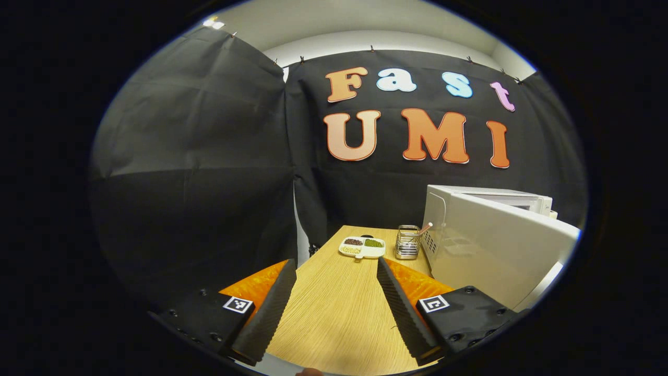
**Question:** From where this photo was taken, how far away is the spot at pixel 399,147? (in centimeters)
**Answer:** ~78.8 cm.

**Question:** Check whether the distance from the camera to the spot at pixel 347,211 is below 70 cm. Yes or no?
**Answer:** No.

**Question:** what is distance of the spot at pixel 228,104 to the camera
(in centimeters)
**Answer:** ~55.7 cm.

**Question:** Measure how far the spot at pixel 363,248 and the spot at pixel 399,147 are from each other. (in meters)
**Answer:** ~0.588 m.

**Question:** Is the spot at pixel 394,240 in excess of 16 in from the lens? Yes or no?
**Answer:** Yes.

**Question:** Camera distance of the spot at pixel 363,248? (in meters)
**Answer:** ~0.547 m.

